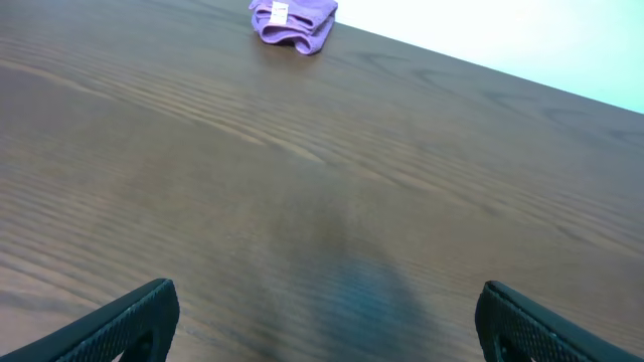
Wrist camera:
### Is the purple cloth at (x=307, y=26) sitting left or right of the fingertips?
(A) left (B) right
A

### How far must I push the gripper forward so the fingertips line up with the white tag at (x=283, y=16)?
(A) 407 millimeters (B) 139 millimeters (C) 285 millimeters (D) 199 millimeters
A

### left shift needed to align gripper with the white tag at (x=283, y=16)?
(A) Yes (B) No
A

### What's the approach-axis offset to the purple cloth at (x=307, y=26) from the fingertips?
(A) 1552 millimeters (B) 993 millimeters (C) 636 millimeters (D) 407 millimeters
D

